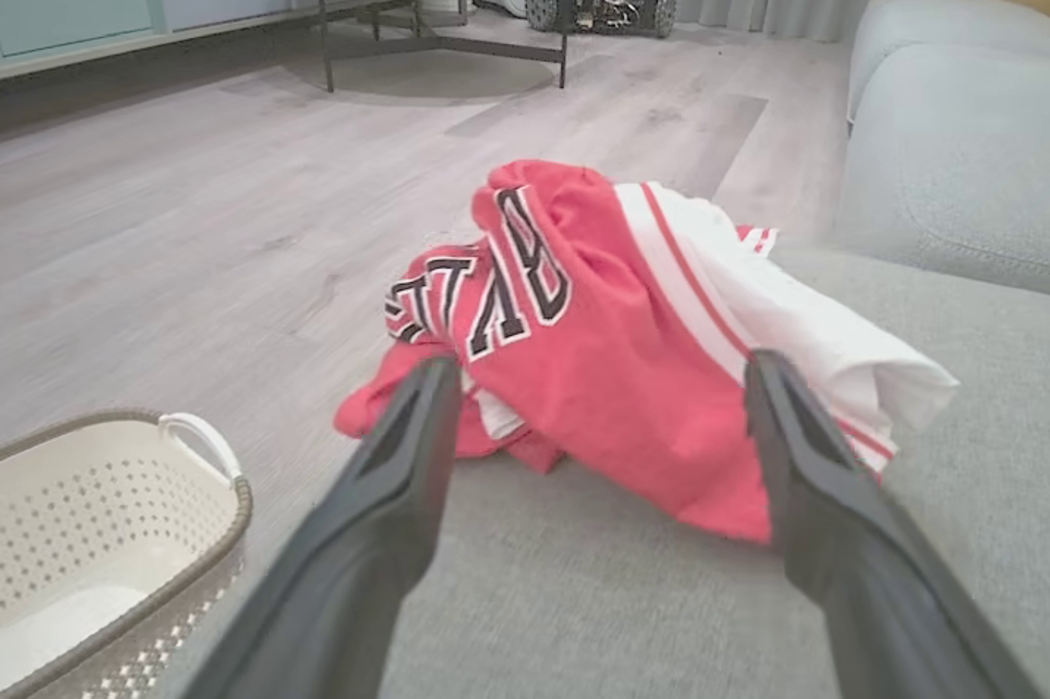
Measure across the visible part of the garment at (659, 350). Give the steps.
Real size ~ 12.0 cm
Edges: (624, 486), (700, 198)
Size in pixels = sqrt((700 - 624)**2 + (486 - 198)**2) = 298 px
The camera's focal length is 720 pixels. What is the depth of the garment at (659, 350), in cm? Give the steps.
Distance from the camera = focal length * real size / size in pixels = 720 * 12.0 / 298 = 29.0 cm
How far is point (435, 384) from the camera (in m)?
0.10
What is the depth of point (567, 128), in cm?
196.0
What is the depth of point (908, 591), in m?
0.07
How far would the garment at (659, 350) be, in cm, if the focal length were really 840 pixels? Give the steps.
Distance from the camera = focal length * real size / size in pixels = 840 * 12.0 / 298 = 33.8 cm
